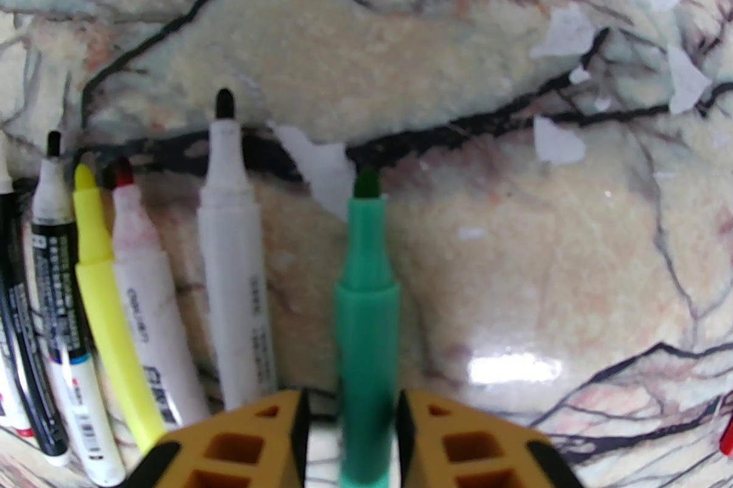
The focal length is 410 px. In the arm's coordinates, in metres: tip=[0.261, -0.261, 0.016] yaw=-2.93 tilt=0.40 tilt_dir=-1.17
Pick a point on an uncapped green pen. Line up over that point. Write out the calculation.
Uncapped green pen: pixel (365, 300)
Going straight down, the gripper lands at: (333, 392)
Error right in the picture ≈ 0.008 m
Error up in the picture ≈ 0.026 m
Picture right, in the arm's axes = (cos(yaw), sin(yaw)) = (cos(-2.93), sin(-2.93)) = (-0.978, -0.210)
Picture up, in the arm's axes = (-sin(yaw), cos(yaw)) = (0.210, -0.978)
Move = error right · picture right + error up · picture up = 0.008 · (-0.978, -0.210) + 0.026 · (0.210, -0.978) = (-0.002, -0.027) m
Target = tip + move = (0.261, -0.261) + (-0.002, -0.027) = (0.259, -0.288) m
Length of the move = √((-0.002)² + (-0.027)²) = 0.027 m
Lined up before moving (within 0.02 m)? 0.027 ≥ 0.02, so no
